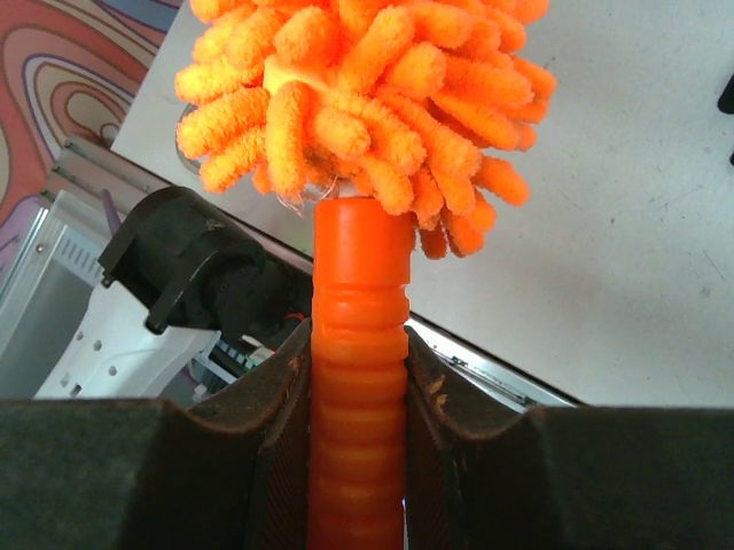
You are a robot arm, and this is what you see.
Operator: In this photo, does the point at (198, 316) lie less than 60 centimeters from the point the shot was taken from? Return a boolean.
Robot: True
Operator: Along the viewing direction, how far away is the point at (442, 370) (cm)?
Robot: ~10.2 centimeters
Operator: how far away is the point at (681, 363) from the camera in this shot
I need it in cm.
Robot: ~29.6 centimeters
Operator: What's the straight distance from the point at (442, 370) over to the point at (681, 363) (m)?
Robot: ~0.275 meters
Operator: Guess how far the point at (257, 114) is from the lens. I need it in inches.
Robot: ~3.7 inches
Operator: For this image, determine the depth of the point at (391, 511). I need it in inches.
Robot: ~4.2 inches
